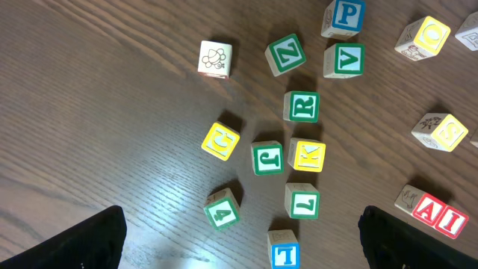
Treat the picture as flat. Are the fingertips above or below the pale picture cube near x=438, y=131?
The fingertips appear below the pale picture cube near x=438, y=131 in the picture.

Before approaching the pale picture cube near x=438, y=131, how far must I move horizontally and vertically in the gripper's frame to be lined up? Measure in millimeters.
The gripper should go 207 mm to the right and 34 mm down.

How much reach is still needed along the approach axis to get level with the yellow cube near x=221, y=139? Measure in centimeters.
The yellow cube near x=221, y=139: 15 cm.

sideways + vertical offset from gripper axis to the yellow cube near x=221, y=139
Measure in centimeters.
The sideways and vertical offset from the gripper's axis to the yellow cube near x=221, y=139 is 2 cm to the left and 4 cm down.

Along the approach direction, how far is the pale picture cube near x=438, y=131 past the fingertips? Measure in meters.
The pale picture cube near x=438, y=131: 0.16 m.

